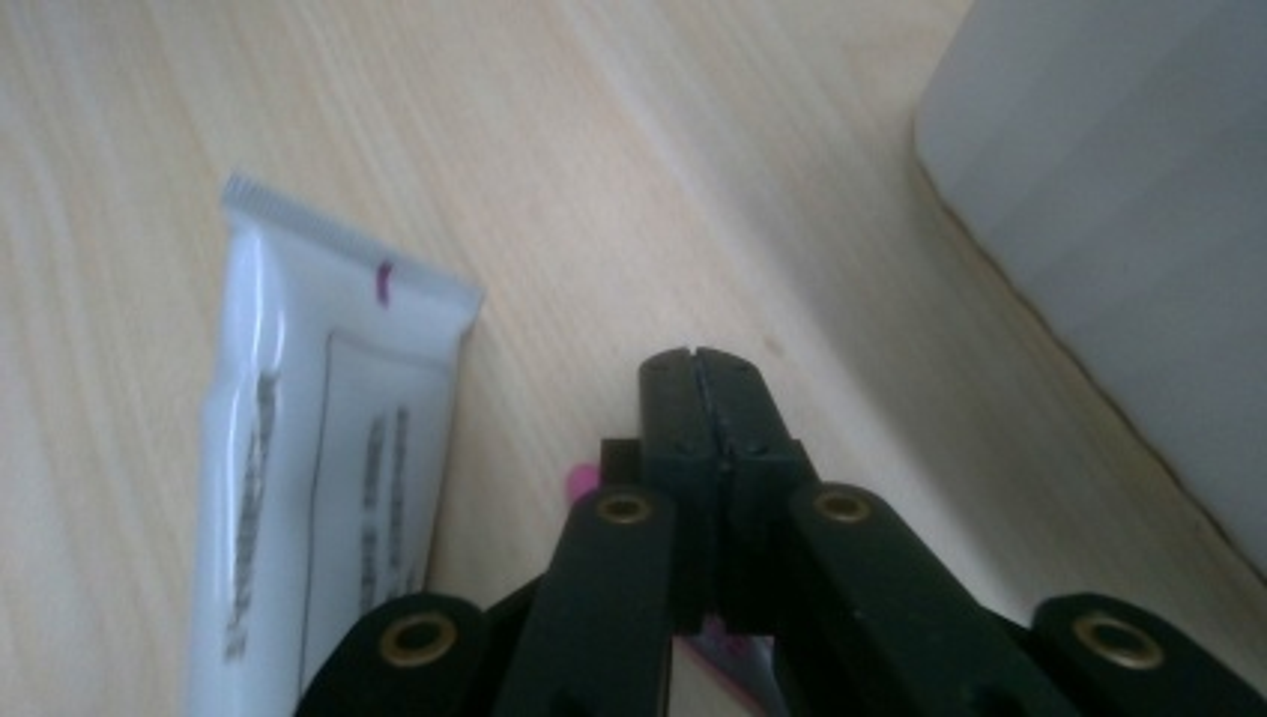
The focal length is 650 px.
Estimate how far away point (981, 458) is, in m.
0.115
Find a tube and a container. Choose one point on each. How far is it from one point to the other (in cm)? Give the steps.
Tube: at (321, 449), depth ~ 8.1 cm
Container: at (1122, 225), depth ~ 9.7 cm
Gap across the image ~ 11.7 cm
Depth gap = 9.7 - 8.1 = 1.6 cm
Straight-line distance = sqrt(gap across the image**2 + depth gap**2) = sqrt(11.7**2 + 1.6**2) = 11.8 cm
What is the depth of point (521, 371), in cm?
11.9
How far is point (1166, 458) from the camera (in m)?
0.112
